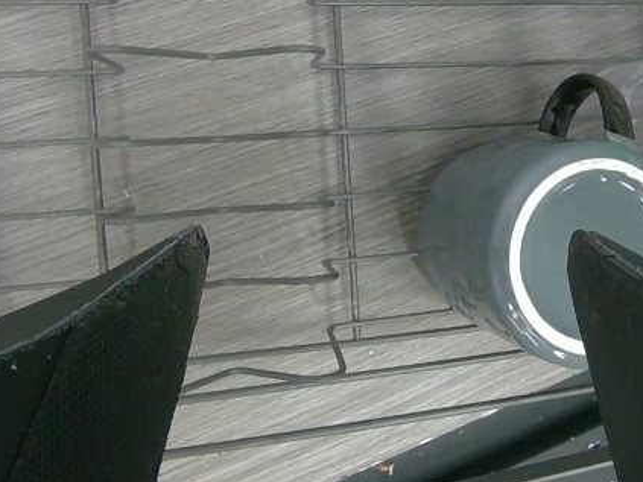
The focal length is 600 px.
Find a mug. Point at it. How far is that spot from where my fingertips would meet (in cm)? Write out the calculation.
Where the fingertips would meet: pixel (393, 246), depth ~ 14.9 cm
Mug: pixel (505, 207), depth ~ 20.6 cm
Forward = object depth - fingertip depth = 20.6 - 14.9 = 5.7 cm
Right of the fingertips ~ 3.7 cm
Down from the fingertips ~ -0.7 cm
Straight-line distance = sqrt(forward**2 + right**2 + down**2) = sqrt(5.7**2 + 3.7**2 + (-0.7)**2) = 6.8 cm
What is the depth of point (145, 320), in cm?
11.2
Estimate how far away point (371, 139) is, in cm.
30.4
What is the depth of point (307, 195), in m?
0.298
